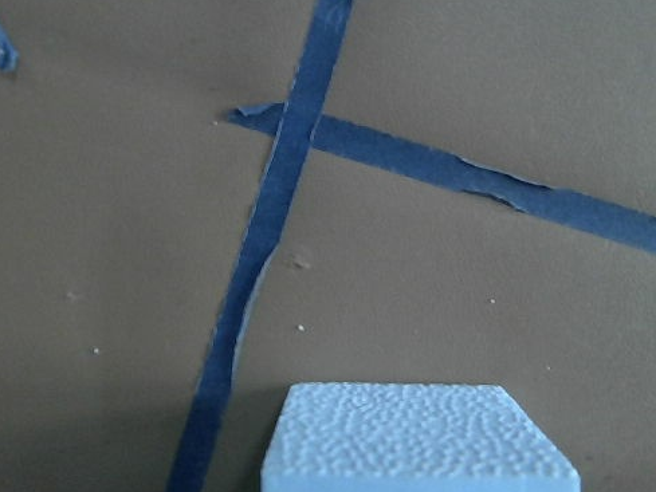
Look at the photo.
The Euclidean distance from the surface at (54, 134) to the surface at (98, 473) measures 96 mm.
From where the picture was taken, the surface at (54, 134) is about 174 mm away.
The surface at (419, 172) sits 170 mm from the camera.
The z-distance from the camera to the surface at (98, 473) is 179 mm.
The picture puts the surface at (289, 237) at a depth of 173 mm.
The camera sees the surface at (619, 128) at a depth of 167 mm.
